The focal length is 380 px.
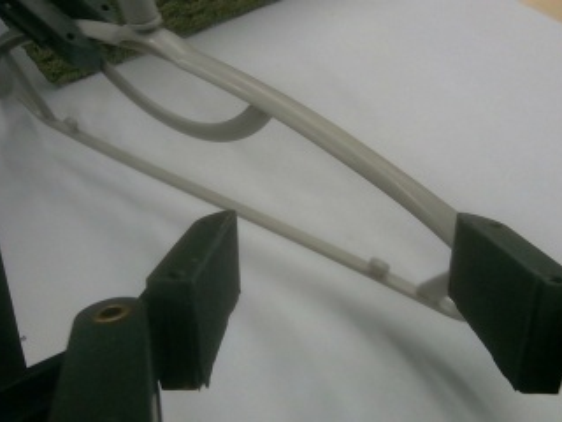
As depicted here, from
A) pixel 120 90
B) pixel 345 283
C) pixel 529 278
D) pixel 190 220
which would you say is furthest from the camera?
pixel 120 90

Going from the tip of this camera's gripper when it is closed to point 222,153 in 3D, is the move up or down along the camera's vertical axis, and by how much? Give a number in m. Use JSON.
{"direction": "up", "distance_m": 0.050}

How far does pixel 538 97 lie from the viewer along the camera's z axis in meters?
0.291

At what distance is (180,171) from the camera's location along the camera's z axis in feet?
0.945

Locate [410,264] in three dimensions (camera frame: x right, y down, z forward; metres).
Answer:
(0.079, 0.033, 0.227)

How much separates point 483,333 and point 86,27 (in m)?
0.206

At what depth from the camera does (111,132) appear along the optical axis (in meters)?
0.317

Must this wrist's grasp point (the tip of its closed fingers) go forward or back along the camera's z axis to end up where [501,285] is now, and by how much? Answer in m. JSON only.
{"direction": "back", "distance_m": 0.035}

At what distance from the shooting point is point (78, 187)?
0.951 feet

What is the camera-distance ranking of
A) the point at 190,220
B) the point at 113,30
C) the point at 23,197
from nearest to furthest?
the point at 113,30
the point at 190,220
the point at 23,197

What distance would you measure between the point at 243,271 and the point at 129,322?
17.5cm

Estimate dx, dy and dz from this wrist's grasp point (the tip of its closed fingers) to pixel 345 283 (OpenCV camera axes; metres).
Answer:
(0.021, 0.037, 0.115)

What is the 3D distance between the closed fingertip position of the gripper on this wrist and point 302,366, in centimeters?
12.1

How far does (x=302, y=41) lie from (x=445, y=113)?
153mm

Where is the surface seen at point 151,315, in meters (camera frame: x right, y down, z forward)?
(-0.023, 0.019, 0.071)

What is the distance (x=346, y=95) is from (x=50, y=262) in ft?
0.812

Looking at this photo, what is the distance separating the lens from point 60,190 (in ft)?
0.951

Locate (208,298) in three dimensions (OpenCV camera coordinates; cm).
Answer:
(-1.4, 1.7, 7.7)

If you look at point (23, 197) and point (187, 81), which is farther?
point (187, 81)

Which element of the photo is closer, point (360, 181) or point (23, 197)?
point (360, 181)

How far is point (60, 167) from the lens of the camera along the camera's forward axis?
11.91 inches

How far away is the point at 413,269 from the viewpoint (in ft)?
0.739

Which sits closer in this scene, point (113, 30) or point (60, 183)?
point (113, 30)

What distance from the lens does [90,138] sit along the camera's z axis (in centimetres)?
31.6

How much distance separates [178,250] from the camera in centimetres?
8.3
